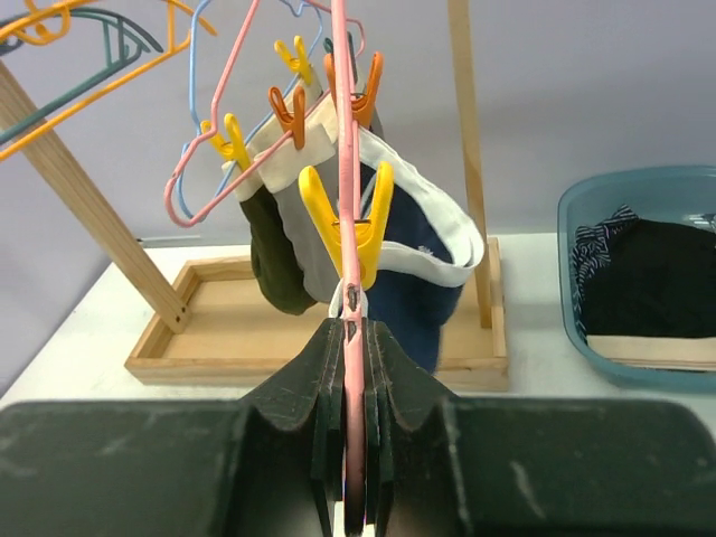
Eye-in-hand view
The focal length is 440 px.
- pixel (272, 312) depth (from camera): 0.747 m
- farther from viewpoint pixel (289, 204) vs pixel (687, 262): pixel (687, 262)
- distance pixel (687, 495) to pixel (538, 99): 0.681 m
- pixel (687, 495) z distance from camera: 0.029 m
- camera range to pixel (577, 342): 0.506 m
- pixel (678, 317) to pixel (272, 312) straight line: 0.568 m
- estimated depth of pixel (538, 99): 0.616 m
